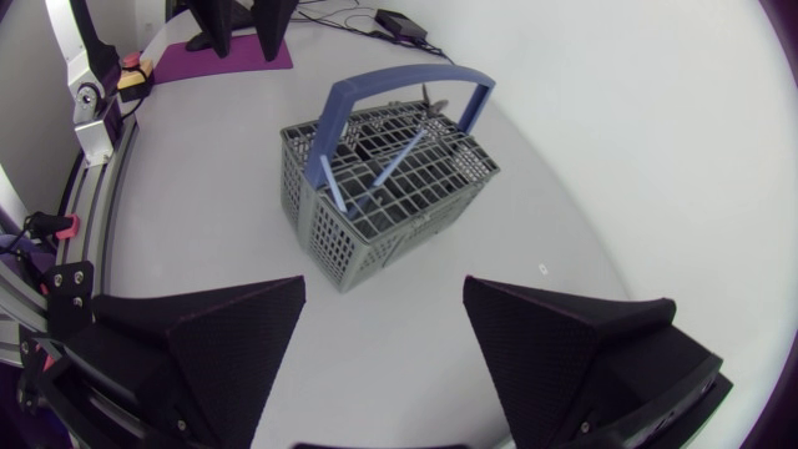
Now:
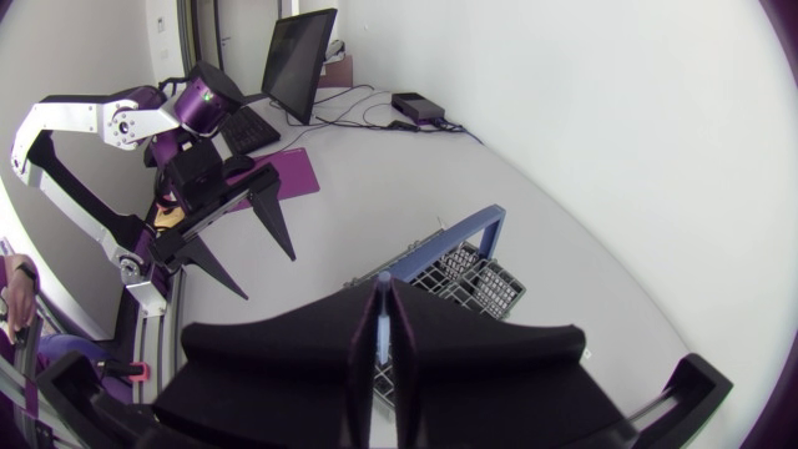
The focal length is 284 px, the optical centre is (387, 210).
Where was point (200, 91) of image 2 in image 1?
out of view
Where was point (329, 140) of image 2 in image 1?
[308, 33]
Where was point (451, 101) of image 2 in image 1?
[435, 28]
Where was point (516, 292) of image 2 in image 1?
[489, 171]
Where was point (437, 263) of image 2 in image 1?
[414, 125]
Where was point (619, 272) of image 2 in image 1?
[573, 213]
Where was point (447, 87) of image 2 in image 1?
[434, 14]
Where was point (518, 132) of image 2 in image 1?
[496, 66]
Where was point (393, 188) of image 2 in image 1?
hidden
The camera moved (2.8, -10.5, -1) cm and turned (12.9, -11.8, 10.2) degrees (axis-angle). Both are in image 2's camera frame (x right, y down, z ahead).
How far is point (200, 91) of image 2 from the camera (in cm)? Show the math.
Same point in image 1: out of view, so can't triangulate
Depth ≈ 20.6 cm
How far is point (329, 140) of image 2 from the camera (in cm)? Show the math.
Same point in image 1: (308, 33)
Lens distortion: too large to triangulate
Depth ≈ 88.2 cm
